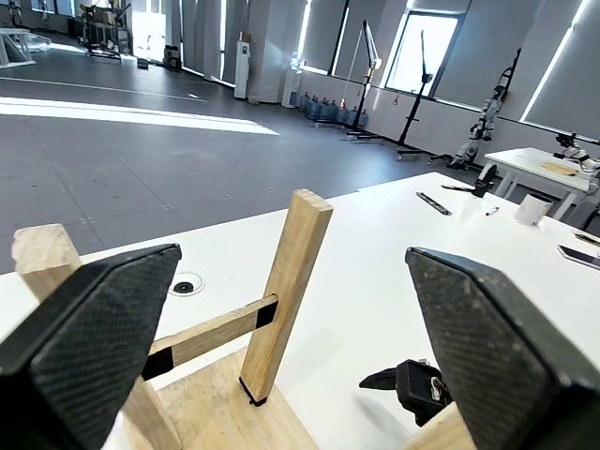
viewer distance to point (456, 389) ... 69 mm
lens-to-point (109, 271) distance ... 66 mm
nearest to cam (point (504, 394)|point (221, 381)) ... point (504, 394)
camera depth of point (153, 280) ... 83 mm
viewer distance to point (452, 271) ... 72 mm
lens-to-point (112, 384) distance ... 64 mm
